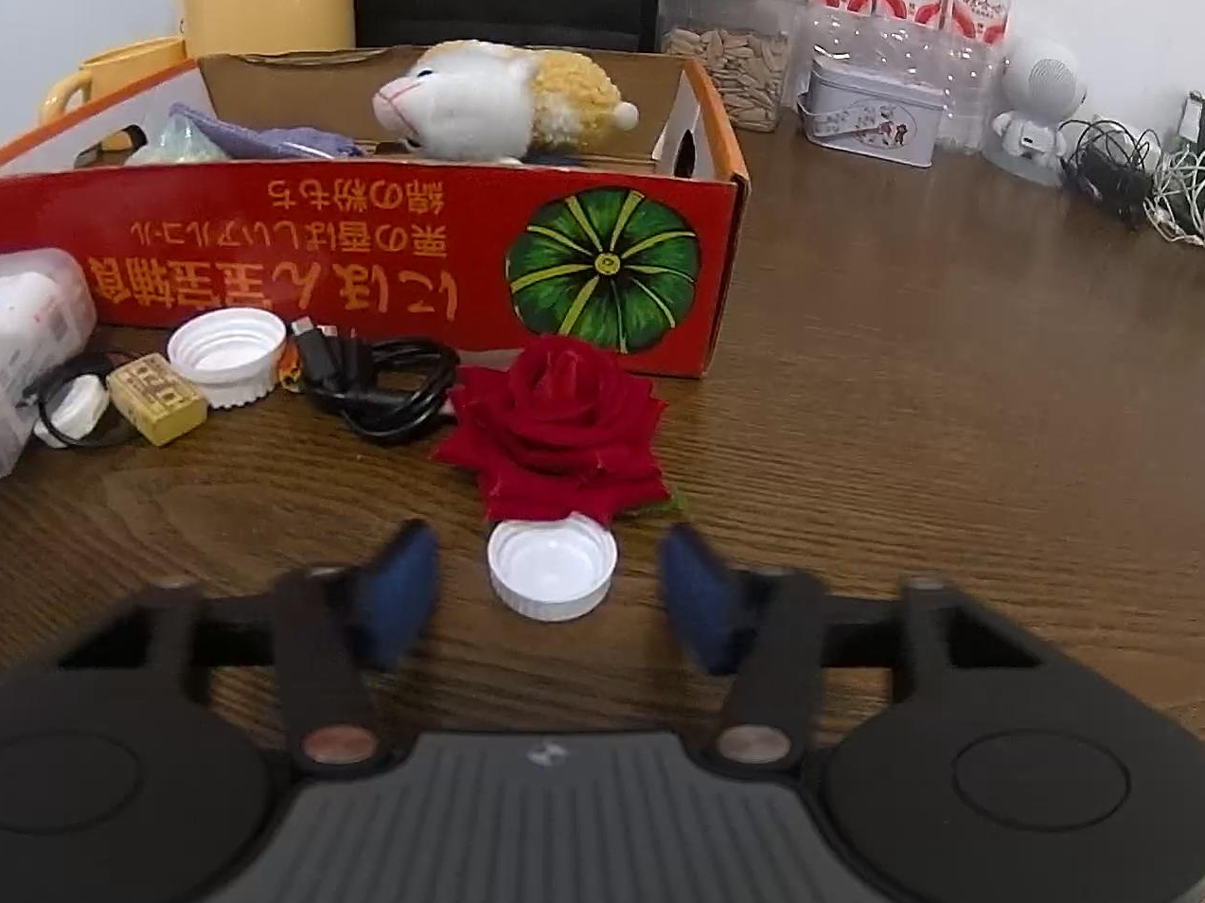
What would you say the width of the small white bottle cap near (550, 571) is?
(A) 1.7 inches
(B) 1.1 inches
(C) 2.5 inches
B
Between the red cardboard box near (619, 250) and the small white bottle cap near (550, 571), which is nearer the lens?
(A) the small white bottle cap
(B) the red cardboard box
A
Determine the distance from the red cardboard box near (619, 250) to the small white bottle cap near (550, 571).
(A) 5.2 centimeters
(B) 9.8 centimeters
B
